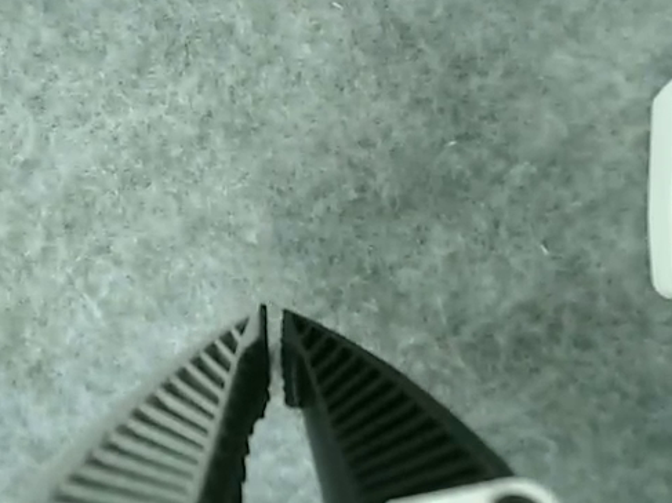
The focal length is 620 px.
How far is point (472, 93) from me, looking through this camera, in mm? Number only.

155

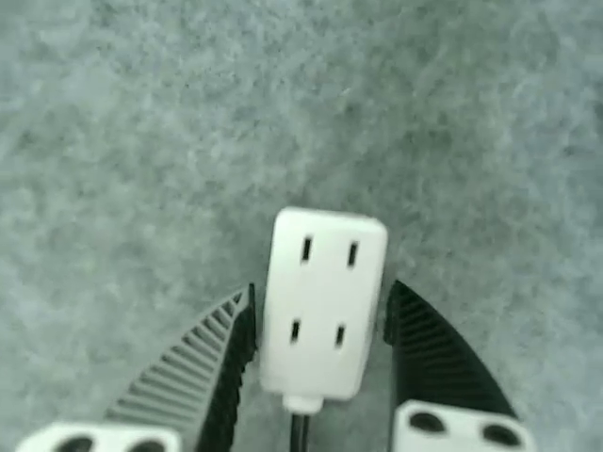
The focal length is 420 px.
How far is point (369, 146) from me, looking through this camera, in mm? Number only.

129

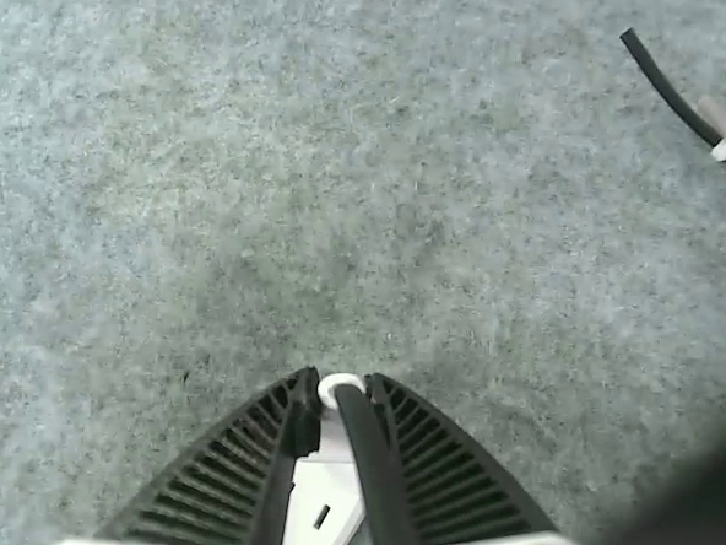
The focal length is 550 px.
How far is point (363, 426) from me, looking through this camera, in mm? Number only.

102

